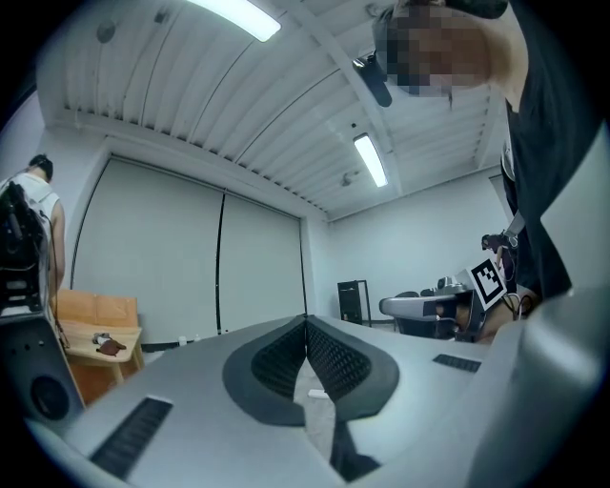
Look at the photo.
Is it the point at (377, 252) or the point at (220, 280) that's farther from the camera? The point at (377, 252) is further.
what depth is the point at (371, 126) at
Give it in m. Roughly 1.5 meters from the viewpoint.
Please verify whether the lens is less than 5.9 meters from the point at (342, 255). yes
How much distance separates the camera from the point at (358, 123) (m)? 1.5 meters.
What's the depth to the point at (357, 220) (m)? Roughly 3.4 meters.
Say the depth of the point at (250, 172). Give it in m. Somewhere near 2.2 meters.
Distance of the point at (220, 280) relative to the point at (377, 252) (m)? Estimated: 3.1 meters.
